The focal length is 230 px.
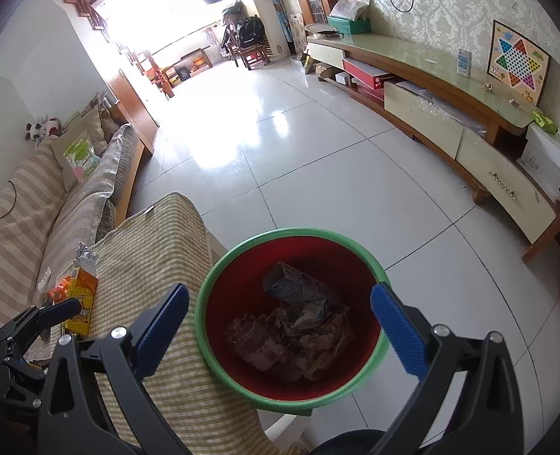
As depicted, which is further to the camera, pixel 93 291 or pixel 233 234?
pixel 233 234

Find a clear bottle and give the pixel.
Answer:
(253,342)

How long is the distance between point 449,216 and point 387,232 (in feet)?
0.896

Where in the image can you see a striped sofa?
(45, 211)

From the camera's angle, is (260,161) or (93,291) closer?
(93,291)

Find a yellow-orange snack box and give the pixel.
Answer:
[83,302]

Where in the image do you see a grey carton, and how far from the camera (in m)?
(293, 284), 0.351 m

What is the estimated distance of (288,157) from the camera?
1.078m

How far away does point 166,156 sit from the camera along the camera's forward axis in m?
1.535

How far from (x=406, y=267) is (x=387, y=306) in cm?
65.6

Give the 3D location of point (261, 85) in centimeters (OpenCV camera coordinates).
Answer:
(-17.3, -132.7, 181.0)

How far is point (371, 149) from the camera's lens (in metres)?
0.955

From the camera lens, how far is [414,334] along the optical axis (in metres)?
0.066

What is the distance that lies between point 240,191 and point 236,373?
0.885m

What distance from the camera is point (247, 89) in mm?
1852

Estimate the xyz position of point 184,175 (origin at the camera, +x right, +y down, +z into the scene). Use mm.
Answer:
(-590, -316, 1277)

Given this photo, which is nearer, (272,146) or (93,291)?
(93,291)

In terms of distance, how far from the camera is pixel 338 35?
106.0cm

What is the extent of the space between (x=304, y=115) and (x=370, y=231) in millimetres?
909

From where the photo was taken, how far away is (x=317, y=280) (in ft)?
1.287

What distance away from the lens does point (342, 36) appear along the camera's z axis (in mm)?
1036
